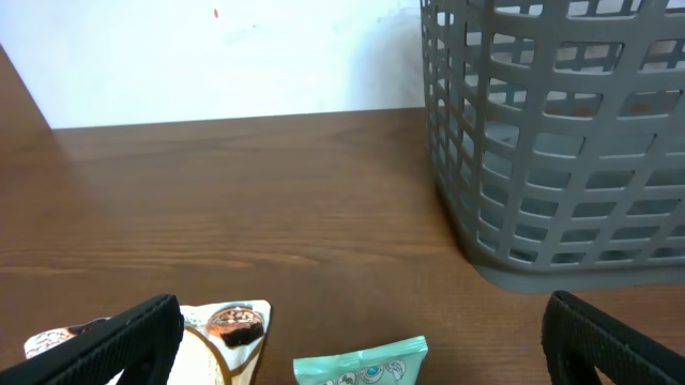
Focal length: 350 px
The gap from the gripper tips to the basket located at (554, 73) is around 5.8 inches.
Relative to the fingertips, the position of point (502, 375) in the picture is lower.
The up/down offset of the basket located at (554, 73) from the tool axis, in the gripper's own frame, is 2.0 inches up.
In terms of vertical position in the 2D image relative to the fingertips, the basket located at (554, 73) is further up.
